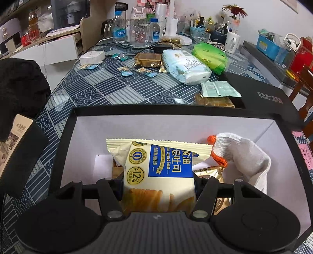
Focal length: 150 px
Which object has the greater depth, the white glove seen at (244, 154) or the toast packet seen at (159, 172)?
the white glove
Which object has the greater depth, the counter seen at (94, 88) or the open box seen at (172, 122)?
the counter
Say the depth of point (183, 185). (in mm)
97 millimeters
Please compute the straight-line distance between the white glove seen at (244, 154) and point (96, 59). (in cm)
49.8 centimeters
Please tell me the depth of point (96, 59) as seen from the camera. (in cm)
41.3 centimeters
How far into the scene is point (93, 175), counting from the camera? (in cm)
20.7 centimeters
